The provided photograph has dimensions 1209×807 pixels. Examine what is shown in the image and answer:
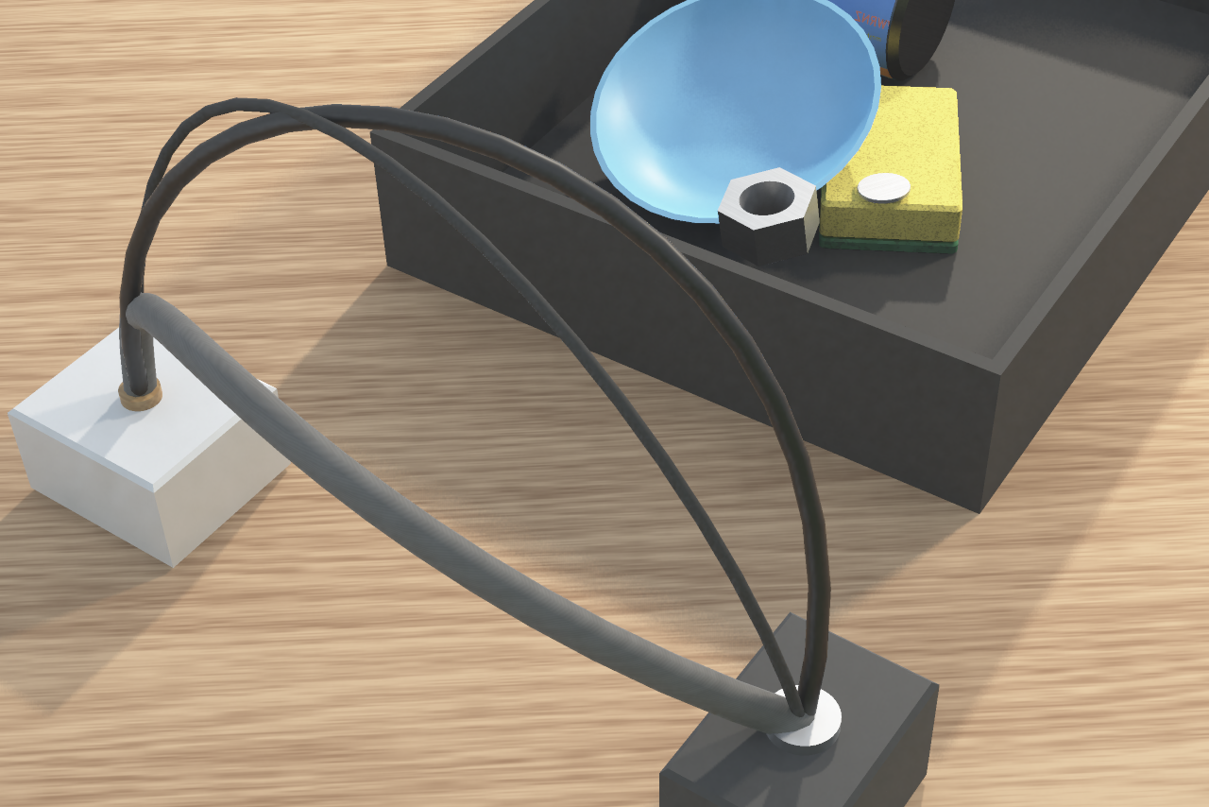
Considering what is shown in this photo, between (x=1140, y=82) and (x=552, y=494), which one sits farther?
(x=1140, y=82)

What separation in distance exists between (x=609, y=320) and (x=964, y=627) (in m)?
0.206

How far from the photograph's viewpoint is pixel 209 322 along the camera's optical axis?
88.3 cm

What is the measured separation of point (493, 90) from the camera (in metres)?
0.920

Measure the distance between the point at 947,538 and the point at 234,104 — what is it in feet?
1.078

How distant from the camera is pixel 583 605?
75.5cm

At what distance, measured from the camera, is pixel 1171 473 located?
79.8cm

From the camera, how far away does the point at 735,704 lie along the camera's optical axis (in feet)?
2.050

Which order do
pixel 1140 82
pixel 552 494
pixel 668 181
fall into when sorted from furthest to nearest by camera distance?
pixel 1140 82
pixel 668 181
pixel 552 494

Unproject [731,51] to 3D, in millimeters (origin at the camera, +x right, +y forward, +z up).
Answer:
(62, 957, 172)

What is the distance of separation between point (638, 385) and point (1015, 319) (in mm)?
171

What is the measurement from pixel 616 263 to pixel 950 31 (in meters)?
0.313

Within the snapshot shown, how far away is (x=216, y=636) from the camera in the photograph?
74.8 cm

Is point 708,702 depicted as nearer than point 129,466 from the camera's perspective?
Yes

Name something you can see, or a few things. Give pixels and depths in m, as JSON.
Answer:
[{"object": "bowl", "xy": [733, 100], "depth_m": 0.946}, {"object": "sponge", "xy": [910, 152], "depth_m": 0.913}]

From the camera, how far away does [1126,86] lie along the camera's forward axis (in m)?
0.995

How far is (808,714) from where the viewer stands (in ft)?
2.093

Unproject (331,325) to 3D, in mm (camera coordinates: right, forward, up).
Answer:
(-122, 879, 35)
